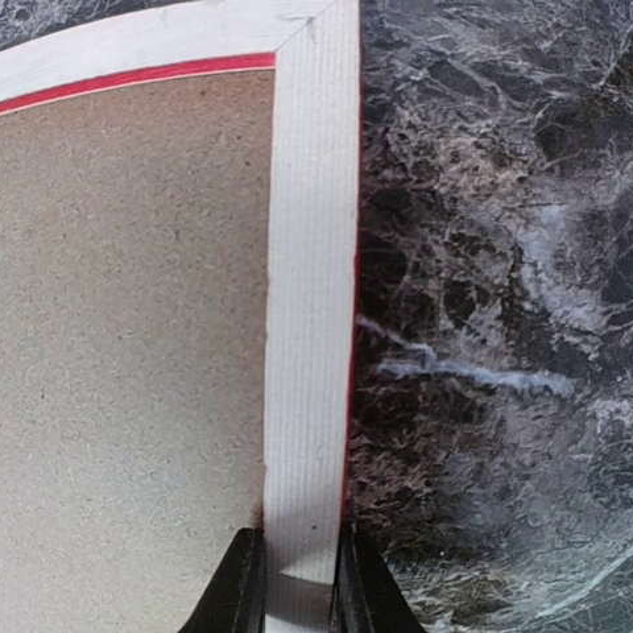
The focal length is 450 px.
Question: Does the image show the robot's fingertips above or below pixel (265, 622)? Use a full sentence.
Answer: The robot's fingertips appear above pixel (265, 622) in the image.

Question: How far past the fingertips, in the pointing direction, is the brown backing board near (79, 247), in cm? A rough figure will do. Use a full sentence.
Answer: Along the tool axis, the brown backing board near (79, 247) sits beyond the tool tip by 4 cm.

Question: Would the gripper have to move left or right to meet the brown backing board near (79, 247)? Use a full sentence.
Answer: From the hand's current position, the brown backing board near (79, 247) is to the left.

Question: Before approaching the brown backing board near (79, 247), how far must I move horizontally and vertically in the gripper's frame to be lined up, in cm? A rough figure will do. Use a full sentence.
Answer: To center the brown backing board near (79, 247) on the tool axis, the gripper moves 6 cm left and 6 cm up.

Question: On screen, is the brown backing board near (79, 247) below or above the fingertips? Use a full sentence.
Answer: In the shot, the brown backing board near (79, 247) is above the fingertips.

